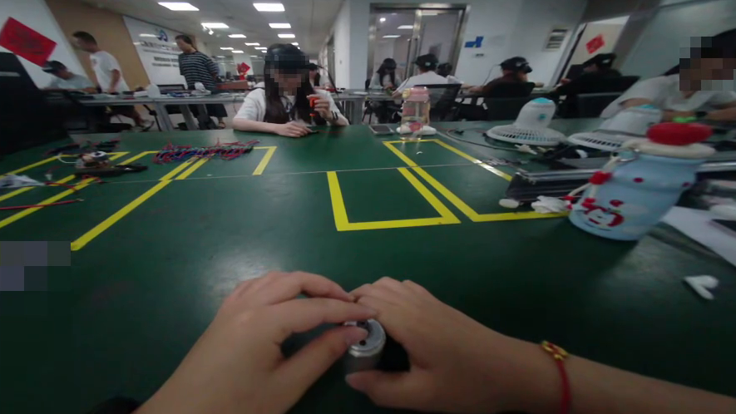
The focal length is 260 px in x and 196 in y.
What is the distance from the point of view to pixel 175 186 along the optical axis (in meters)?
0.503

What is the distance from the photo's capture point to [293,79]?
1120 mm

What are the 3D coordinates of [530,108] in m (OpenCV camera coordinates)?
(0.504, -0.418, 0.823)

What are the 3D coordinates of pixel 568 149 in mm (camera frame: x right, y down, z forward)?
(507, -203, 704)

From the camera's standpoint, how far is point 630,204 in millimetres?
360

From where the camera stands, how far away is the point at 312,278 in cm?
19.3

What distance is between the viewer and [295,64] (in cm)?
93.1

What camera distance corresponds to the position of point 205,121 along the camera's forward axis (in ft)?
11.219

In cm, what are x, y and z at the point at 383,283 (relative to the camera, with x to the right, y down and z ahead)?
(1.2, 9.3, 26.3)

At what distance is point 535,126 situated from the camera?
822 mm

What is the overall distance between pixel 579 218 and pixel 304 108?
1.134 m

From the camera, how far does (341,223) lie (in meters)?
0.400

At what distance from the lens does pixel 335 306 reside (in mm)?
179
